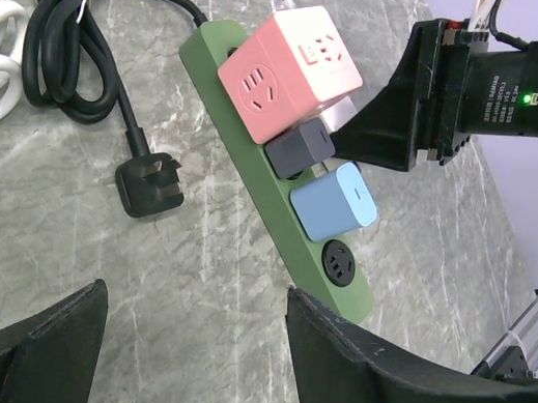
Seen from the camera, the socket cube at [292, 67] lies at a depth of 9.3 inches.
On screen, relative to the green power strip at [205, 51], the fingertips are lower.
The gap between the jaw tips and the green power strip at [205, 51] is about 8.1 inches.
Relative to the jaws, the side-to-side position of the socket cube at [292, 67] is 2.0 inches to the right.
